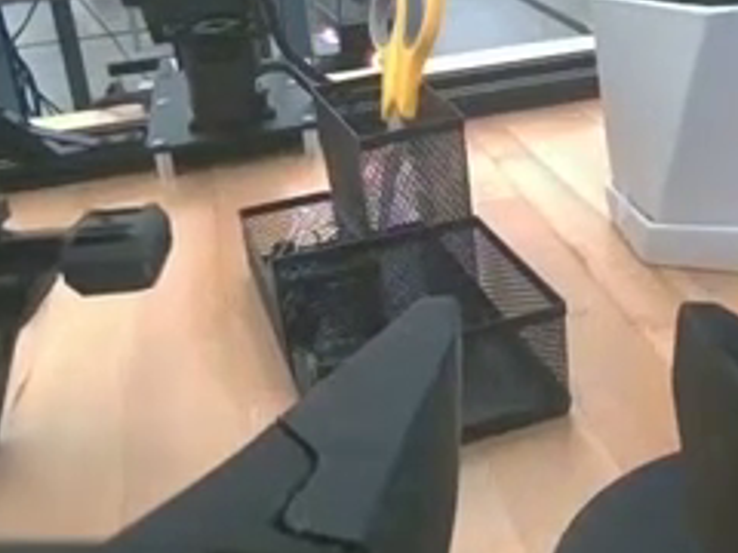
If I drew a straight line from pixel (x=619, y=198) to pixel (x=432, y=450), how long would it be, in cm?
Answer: 49.3cm
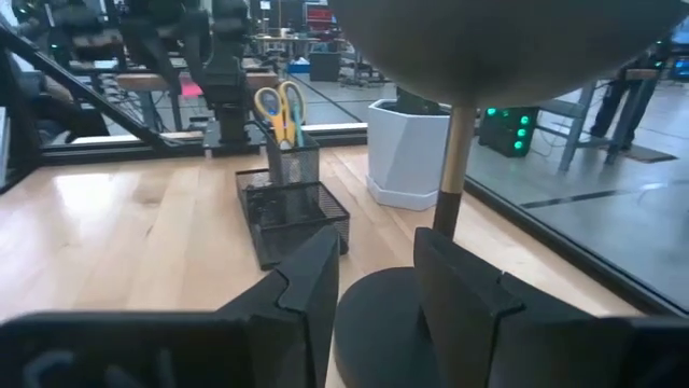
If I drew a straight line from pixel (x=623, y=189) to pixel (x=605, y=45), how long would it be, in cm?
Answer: 340.7cm
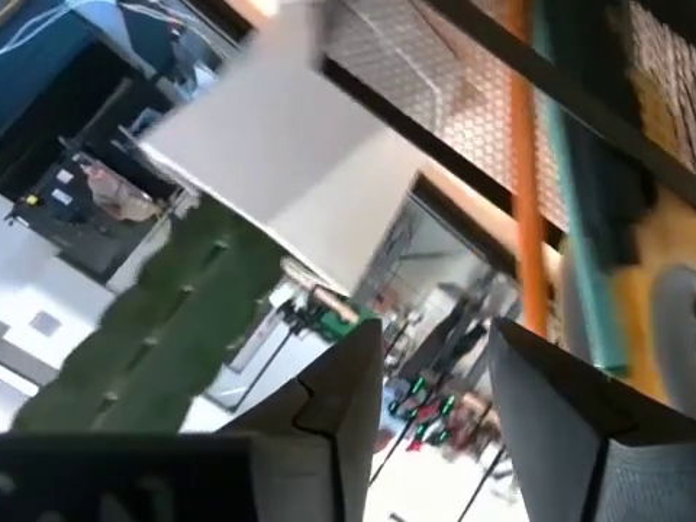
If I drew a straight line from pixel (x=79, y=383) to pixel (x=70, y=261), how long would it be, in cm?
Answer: 397.5cm
